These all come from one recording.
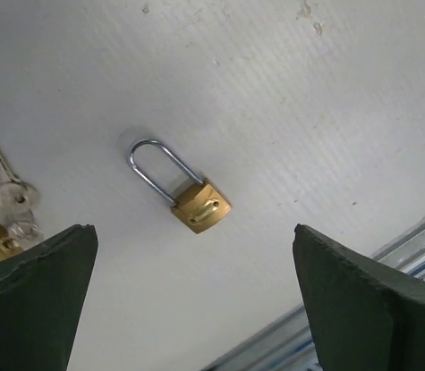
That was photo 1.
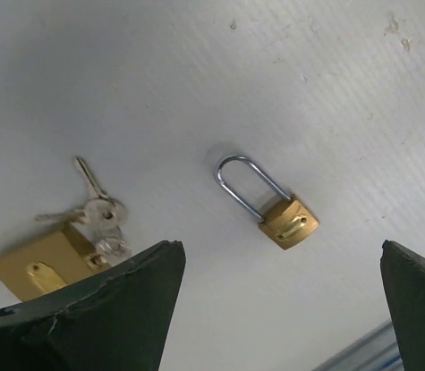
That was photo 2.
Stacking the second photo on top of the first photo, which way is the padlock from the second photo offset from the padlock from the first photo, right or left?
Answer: right
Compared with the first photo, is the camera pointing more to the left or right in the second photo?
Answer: left
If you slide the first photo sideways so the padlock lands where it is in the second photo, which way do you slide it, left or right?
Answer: right
